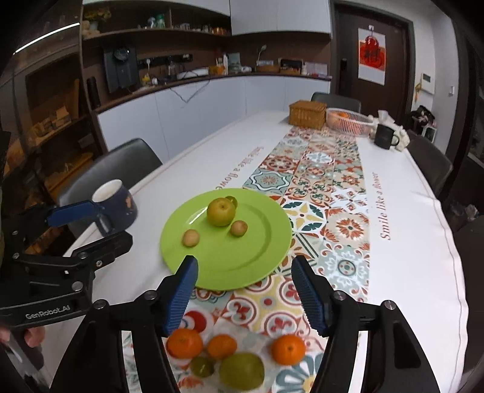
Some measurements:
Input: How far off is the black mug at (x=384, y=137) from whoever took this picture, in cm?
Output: 58.0 cm
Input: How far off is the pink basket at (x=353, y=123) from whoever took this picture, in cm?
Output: 65.7 cm
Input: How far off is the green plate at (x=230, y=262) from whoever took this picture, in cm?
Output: 27.1 cm
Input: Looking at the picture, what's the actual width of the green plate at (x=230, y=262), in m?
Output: 0.213 m
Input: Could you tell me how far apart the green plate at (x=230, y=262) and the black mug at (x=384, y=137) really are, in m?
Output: 0.779 m
